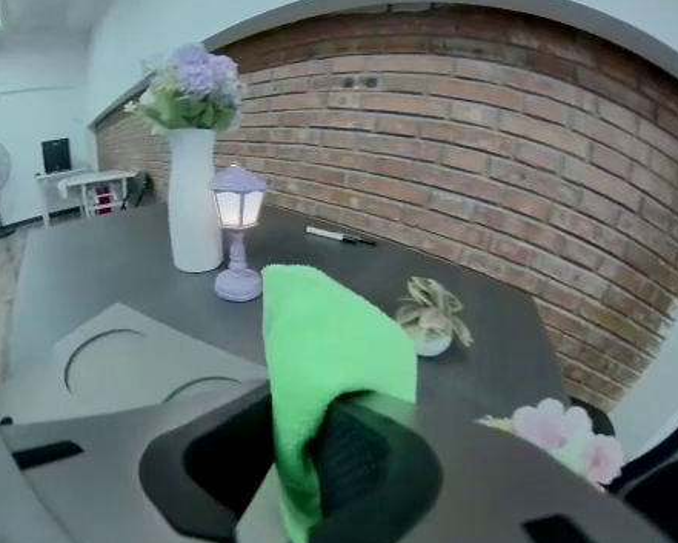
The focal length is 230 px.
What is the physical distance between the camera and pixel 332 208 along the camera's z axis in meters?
0.744

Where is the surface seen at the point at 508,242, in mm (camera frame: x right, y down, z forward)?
(429, -71, 538)

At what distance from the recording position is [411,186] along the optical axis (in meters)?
0.613

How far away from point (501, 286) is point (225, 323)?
2.049 feet

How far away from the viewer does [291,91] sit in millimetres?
662

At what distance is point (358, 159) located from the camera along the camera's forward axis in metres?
0.651

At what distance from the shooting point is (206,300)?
0.298 metres

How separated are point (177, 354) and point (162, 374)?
0.073ft

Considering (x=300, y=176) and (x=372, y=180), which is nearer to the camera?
(x=372, y=180)

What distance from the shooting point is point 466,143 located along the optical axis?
0.513m

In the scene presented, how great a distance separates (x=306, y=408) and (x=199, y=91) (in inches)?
12.23

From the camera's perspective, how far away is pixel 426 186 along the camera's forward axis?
1.948ft

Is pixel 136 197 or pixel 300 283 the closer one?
pixel 300 283

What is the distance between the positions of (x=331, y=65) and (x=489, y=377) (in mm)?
848

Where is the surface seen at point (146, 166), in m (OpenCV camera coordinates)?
(-1.469, -0.836, 1.336)

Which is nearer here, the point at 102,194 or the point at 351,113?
the point at 351,113

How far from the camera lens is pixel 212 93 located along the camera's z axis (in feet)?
0.684

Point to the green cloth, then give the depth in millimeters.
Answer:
[322, 334], 96 millimeters
